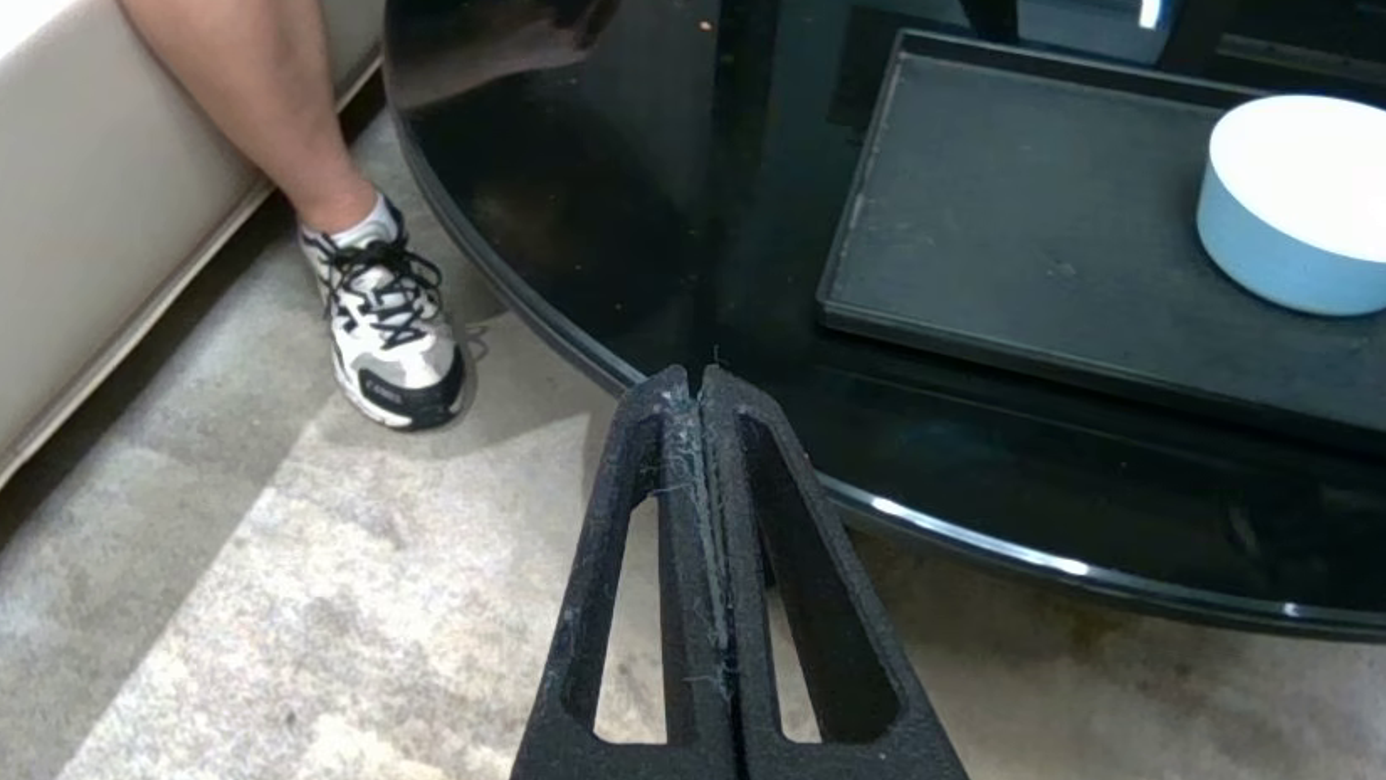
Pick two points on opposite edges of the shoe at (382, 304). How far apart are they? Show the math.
True size ≈ 19.1 cm
Edges: (360, 228), (418, 429)
Size in pixels = √((418 − 360)² + (429 − 228)²) = 209 px
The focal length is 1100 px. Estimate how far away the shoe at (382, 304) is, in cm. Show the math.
Distance from the camera = focal length × true size / size in pixels = 1100 × 19.1 / 209 = 100.5 cm
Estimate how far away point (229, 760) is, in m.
0.855
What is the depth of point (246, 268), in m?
1.204
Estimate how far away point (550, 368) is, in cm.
109.4
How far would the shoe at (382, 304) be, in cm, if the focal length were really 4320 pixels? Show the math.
Distance from the camera = focal length × true size / size in pixels = 4320 × 19.1 / 209 = 394.8 cm
